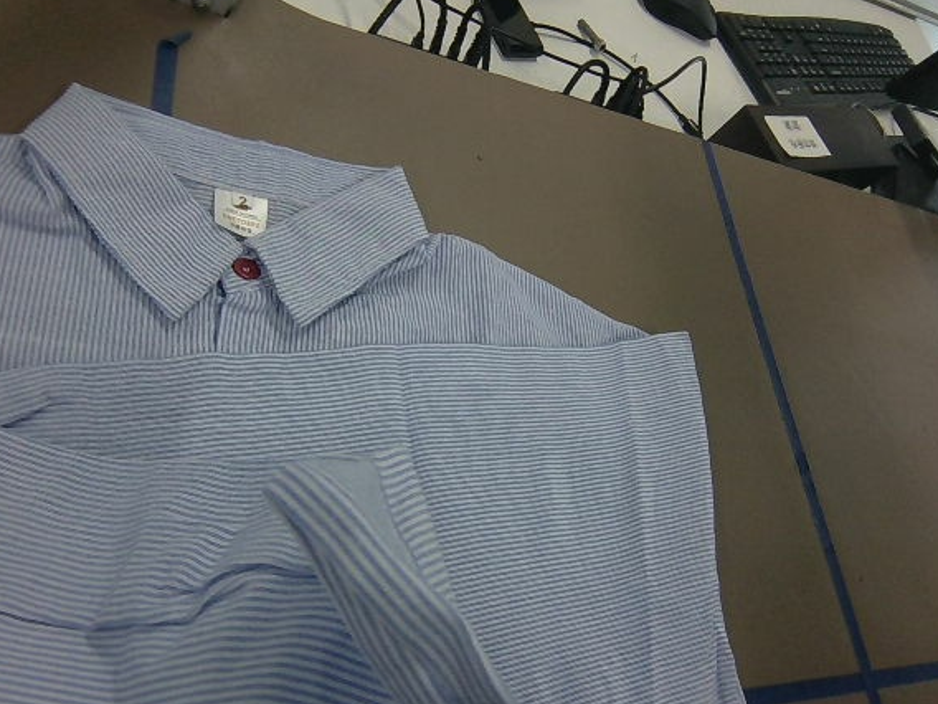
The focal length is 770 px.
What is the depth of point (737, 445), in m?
0.47
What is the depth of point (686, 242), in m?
0.54
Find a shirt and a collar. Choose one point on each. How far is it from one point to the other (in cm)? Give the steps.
Shirt: at (554, 518), depth: about 38.1 cm
Collar: at (345, 220), depth: about 39.5 cm
Offset across the image: about 18.4 cm
Depth offset = 39.5 - 38.1 = 1.4 cm
Total distance = sqrt(offset across the image^2 + depth offset^2) = sqrt(18.4^2 + 1.4^2) = 18.5 cm
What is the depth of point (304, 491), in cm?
19.8
